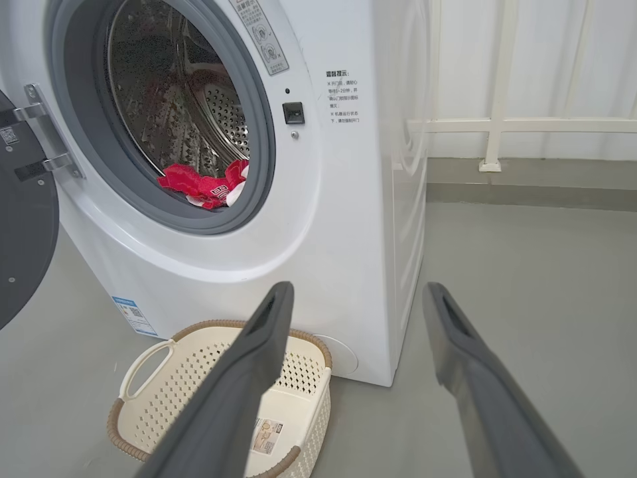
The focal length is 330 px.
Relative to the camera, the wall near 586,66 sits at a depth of 82.4 centimeters.
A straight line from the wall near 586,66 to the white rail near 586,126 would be 16.5 centimeters long.
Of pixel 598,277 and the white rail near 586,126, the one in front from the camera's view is pixel 598,277.
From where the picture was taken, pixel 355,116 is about 29.9 centimeters away.
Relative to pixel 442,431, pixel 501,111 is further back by 43.9 centimeters.
